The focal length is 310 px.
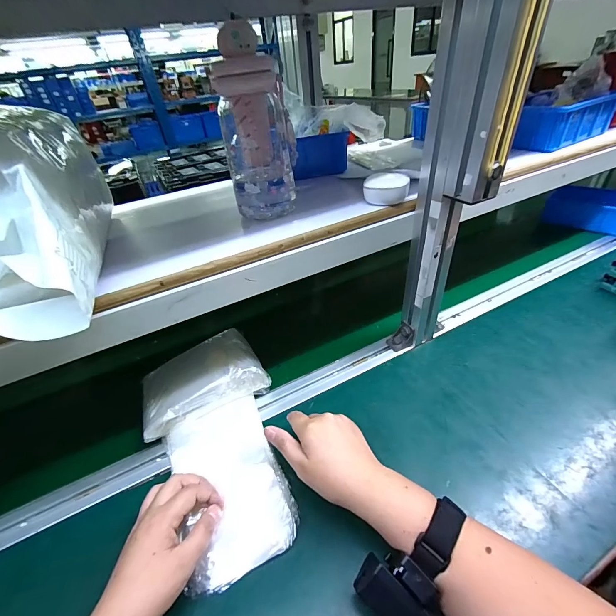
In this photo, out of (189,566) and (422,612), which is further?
(189,566)

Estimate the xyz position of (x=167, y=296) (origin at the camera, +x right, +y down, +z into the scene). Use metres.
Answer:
(-0.142, -0.012, 0.317)

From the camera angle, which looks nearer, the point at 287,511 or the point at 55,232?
the point at 55,232

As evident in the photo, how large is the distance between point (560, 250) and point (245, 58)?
0.790m

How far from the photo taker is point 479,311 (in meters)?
0.589

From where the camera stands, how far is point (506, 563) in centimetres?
24.8

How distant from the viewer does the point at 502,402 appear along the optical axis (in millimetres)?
432

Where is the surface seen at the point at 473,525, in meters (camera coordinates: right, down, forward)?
(0.142, 0.186, 0.269)

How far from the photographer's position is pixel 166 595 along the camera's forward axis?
26.2 cm

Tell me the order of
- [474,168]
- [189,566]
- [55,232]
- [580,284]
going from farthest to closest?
[580,284] → [474,168] → [189,566] → [55,232]

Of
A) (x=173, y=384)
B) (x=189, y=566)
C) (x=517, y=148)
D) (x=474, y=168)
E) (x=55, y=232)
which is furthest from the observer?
(x=517, y=148)

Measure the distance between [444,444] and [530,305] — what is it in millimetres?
369

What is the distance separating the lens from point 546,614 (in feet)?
0.737

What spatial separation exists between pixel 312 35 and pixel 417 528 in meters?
0.701

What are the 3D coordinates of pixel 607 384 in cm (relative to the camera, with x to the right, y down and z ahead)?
(41.5, 10.6, 43.5)

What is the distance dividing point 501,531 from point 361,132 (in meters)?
0.622

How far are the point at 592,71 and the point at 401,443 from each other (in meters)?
0.670

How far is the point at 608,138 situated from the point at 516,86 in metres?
0.443

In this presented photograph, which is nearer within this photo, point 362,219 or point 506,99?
point 506,99

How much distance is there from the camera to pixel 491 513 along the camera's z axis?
32.9cm

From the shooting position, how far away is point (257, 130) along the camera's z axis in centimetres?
36.0

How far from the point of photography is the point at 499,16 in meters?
0.255

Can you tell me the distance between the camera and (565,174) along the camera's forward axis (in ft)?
1.727
